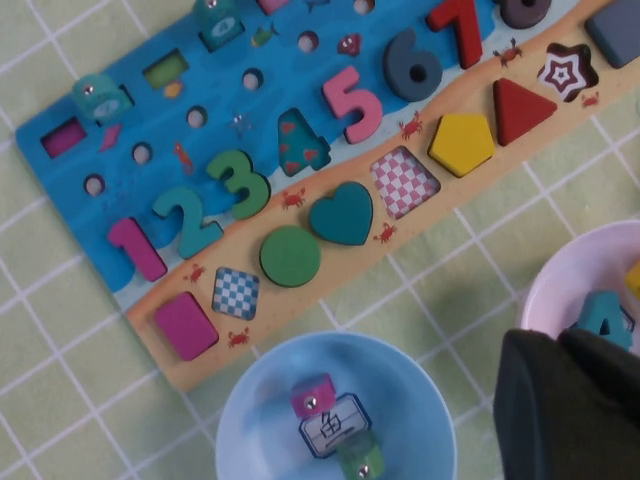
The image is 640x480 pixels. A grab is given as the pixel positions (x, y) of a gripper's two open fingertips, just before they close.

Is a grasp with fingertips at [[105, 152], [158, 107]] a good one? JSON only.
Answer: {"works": false, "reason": "slips"}

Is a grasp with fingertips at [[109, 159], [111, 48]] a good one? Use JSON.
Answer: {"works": true}

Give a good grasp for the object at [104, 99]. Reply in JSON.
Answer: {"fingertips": [[89, 61], [122, 146]]}

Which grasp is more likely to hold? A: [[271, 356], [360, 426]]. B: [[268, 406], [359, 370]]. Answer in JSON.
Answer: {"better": "B", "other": "blocked"}

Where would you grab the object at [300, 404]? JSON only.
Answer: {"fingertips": [[303, 359], [324, 420]]}

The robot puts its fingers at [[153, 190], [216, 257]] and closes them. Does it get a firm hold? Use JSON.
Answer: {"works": true}

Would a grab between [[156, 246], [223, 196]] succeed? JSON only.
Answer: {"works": false, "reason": "blocked"}

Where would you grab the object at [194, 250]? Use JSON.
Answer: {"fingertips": [[154, 185], [222, 256]]}

